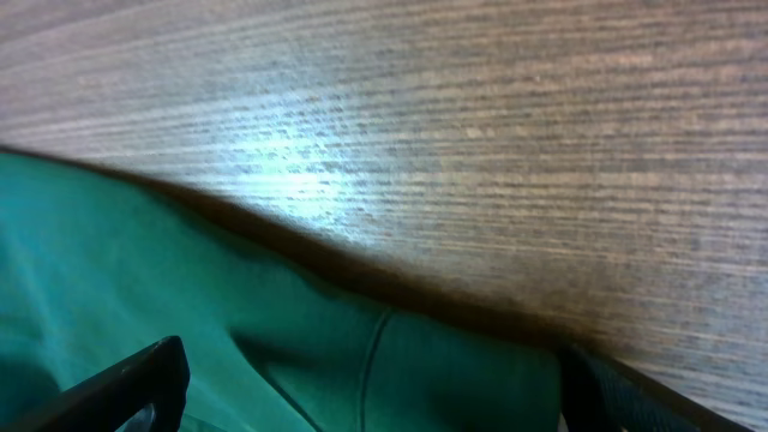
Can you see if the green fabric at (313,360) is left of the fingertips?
yes
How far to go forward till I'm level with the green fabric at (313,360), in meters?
0.015 meters
